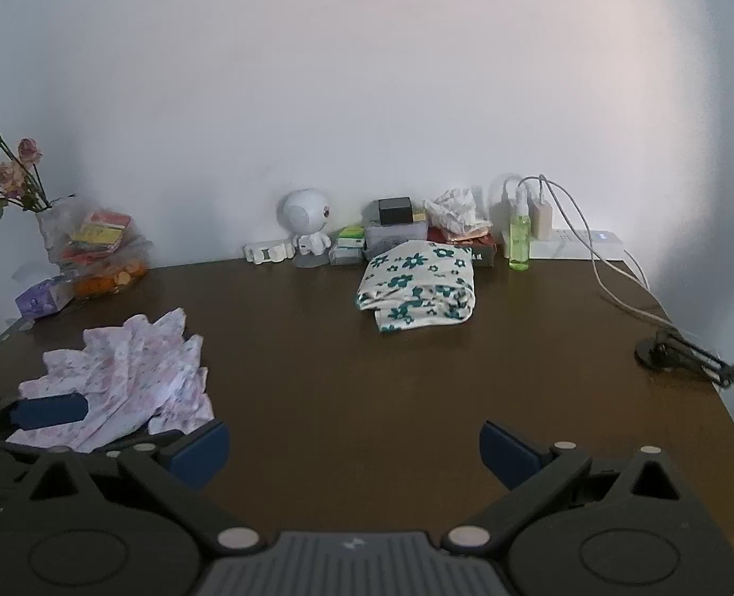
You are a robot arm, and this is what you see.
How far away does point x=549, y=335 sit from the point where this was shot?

416 millimeters

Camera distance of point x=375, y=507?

263 millimeters

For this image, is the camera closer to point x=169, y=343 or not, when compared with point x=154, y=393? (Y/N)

N

